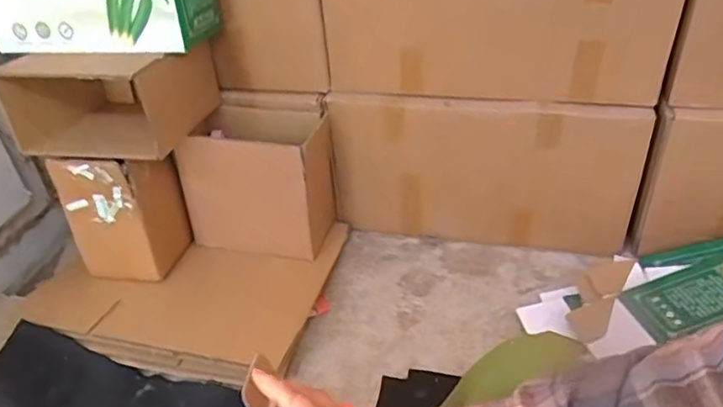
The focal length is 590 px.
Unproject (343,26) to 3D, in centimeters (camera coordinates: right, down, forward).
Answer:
(-3.2, -31.3, 105.6)

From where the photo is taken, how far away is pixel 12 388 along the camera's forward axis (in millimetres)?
951

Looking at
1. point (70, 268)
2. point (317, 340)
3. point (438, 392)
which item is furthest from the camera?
point (70, 268)

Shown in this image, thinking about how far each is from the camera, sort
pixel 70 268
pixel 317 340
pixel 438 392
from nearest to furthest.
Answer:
pixel 438 392
pixel 317 340
pixel 70 268

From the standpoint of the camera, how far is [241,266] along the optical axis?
1149 millimetres

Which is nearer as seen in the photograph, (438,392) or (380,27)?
(438,392)

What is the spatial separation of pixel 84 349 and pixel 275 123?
53.0 cm

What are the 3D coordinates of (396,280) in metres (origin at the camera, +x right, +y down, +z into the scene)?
(0.069, 0.153, 1.167)

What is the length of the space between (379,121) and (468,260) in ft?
1.104

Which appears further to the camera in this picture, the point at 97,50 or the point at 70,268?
the point at 70,268

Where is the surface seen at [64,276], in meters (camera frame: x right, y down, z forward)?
(-0.565, 0.138, 1.126)

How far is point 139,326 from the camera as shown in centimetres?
105.7

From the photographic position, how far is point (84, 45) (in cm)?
100.1

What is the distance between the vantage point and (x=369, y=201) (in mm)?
1289

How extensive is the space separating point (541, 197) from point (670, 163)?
0.259 meters

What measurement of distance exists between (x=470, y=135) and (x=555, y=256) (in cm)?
30.3

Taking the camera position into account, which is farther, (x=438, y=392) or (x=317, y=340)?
(x=317, y=340)

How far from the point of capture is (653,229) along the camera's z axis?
3.681 ft

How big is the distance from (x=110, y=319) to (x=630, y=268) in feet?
3.076

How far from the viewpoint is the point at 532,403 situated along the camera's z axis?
0.361m

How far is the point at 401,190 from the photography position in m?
1.266

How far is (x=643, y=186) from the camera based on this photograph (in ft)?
3.627

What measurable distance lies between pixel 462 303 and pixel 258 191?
1.446 ft
